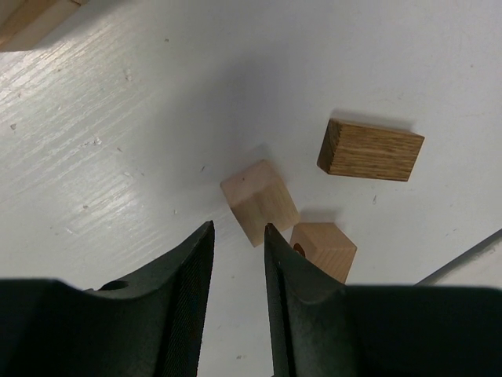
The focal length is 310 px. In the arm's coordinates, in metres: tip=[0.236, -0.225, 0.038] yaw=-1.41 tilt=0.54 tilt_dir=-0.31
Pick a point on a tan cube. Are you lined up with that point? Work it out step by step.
Tan cube: pixel (323, 250)
Where the gripper would land: (236, 224)
Offset right in the image ≈ 0.052 m
Offset up in the image ≈ -0.028 m
Image right, in the arm's axes = (cos(yaw), sin(yaw)) = (cos(-1.41), sin(-1.41)) = (0.160, -0.987)
Image up, in the arm's axes = (-sin(yaw), cos(yaw)) = (0.987, 0.160)
Move = offset right · image right + offset up · image up = 0.052 · (0.160, -0.987) + (-0.028) · (0.987, 0.160) = (-0.019, -0.056) m
Goal = tip + move = (0.236, -0.225) + (-0.019, -0.056) = (0.217, -0.281) m
Distance to move = √((-0.019)² + (-0.056)²) = 0.059 m
Lined up (within 0.02 m)? 0.059 ≥ 0.02, so no
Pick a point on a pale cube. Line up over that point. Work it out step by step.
Pale cube: pixel (259, 200)
Where the gripper would land: (236, 224)
Offset right in the image ≈ 0.010 m
Offset up in the image ≈ 0.013 m
Image right, in the arm's axes = (cos(yaw), sin(yaw)) = (cos(-1.41), sin(-1.41)) = (0.160, -0.987)
Image up, in the arm's axes = (-sin(yaw), cos(yaw)) = (0.987, 0.160)
Move = offset right · image right + offset up · image up = 0.010 · (0.160, -0.987) + 0.013 · (0.987, 0.160) = (0.014, -0.008) m
Goal = tip + move = (0.236, -0.225) + (0.014, -0.008) = (0.250, -0.233) m
Distance to move = √(0.014² + (-0.008)²) = 0.016 m
Lined up before moving (within 0.02 m)? 0.016 < 0.02, so yes
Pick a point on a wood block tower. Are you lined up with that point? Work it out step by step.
Wood block tower: pixel (27, 17)
Where the gripper would land: (236, 224)
Offset right in the image ≈ -0.069 m
Offset up in the image ≈ 0.086 m
Image right, in the arm's axes = (cos(yaw), sin(yaw)) = (cos(-1.41), sin(-1.41)) = (0.160, -0.987)
Image up, in the arm's axes = (-sin(yaw), cos(yaw)) = (0.987, 0.160)
Move = offset right · image right + offset up · image up = -0.069 · (0.160, -0.987) + 0.086 · (0.987, 0.160) = (0.074, 0.082) m
Goal = tip + move = (0.236, -0.225) + (0.074, 0.082) = (0.310, -0.143) m
Distance to move = √(0.074² + 0.082²) = 0.110 m
Lined up (within 0.02 m)? 0.110 ≥ 0.02, so no
